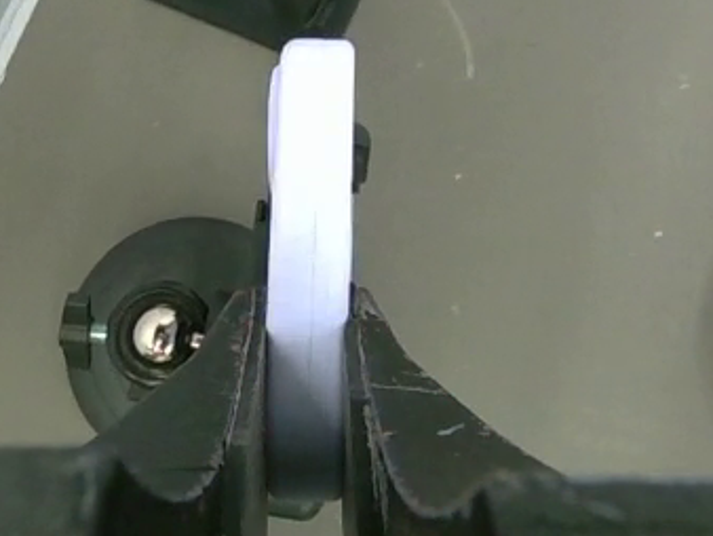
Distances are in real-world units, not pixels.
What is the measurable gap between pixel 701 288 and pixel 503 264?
0.10m

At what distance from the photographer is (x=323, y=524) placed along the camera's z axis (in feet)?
1.28

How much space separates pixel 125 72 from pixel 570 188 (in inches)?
9.44

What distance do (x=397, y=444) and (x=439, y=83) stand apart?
0.37 m

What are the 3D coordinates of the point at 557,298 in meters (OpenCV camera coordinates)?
(0.099, 0.014, 0.418)

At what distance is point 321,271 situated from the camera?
0.12 metres

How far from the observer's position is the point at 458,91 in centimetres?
43.5

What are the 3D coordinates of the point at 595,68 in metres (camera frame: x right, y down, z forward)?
(0.128, -0.107, 0.443)

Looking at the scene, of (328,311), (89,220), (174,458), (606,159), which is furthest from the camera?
(606,159)

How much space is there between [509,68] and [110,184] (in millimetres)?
218

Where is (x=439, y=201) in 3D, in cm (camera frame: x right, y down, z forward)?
(4.2, -3.4, 42.2)

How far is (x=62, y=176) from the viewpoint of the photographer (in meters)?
0.41

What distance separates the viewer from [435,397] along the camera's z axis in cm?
9.6

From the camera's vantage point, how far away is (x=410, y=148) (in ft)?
1.40

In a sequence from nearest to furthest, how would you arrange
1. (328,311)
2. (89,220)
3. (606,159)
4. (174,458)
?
(174,458), (328,311), (89,220), (606,159)

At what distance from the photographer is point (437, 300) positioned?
0.41 m

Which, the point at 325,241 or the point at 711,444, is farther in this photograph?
the point at 711,444

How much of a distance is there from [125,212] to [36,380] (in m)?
0.09

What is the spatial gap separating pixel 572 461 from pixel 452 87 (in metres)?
0.20

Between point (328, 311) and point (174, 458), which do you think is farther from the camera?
point (328, 311)

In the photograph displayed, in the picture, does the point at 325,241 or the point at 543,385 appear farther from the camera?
the point at 543,385

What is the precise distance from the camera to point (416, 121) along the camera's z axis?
0.43 metres

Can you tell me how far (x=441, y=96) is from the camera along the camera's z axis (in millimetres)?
433
